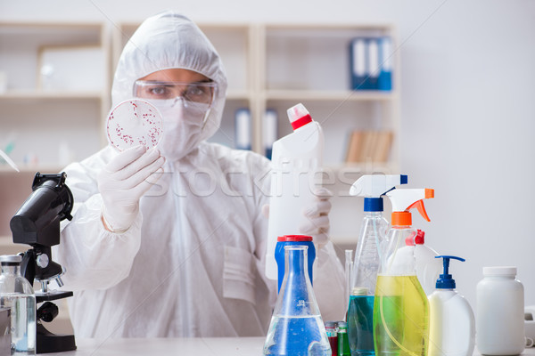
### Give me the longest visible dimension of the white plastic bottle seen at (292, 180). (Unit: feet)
0.9

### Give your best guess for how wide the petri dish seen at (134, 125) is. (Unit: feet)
0.3

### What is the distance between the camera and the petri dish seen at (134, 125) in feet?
5.2

